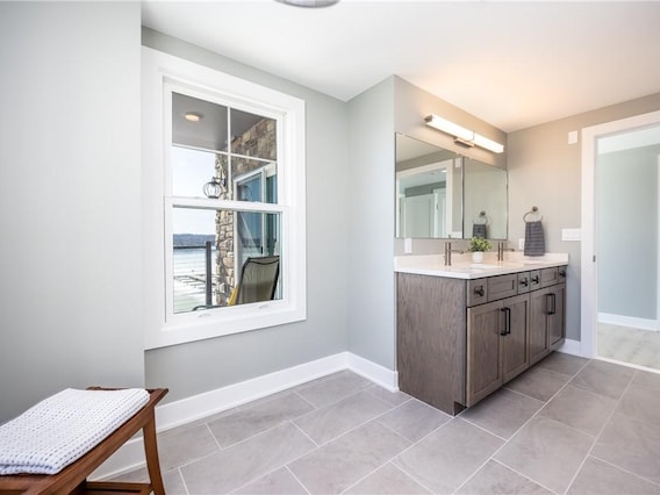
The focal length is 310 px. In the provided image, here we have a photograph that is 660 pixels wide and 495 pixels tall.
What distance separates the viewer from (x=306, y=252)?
2423 mm

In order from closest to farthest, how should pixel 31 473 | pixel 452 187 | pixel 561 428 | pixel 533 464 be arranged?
1. pixel 31 473
2. pixel 533 464
3. pixel 561 428
4. pixel 452 187

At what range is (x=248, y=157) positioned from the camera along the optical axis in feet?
7.38

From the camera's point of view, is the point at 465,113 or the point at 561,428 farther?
the point at 465,113

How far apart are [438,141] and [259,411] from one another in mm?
2463

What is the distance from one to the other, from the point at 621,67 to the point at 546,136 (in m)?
0.98

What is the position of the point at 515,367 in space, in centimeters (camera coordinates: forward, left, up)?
(218, -136, -88)

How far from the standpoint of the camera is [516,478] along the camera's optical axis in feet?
4.50

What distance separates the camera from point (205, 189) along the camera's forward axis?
2082 mm

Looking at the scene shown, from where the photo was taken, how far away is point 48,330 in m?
1.37

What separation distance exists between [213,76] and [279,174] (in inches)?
29.5

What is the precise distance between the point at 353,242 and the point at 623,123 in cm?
256

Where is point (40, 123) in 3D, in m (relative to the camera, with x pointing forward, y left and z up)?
(1.35, 1.21, 0.52)

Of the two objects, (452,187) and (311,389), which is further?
(452,187)

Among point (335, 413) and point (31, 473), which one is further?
point (335, 413)

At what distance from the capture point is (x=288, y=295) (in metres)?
2.41

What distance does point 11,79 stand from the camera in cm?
131

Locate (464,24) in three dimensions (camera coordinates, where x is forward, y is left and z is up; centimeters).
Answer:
(170, -76, 126)

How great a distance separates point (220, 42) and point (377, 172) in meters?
1.32

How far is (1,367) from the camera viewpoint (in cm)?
129

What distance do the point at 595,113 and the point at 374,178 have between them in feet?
7.26

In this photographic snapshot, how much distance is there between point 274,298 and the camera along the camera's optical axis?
7.89 feet

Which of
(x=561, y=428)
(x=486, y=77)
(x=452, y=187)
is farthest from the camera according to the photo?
(x=452, y=187)
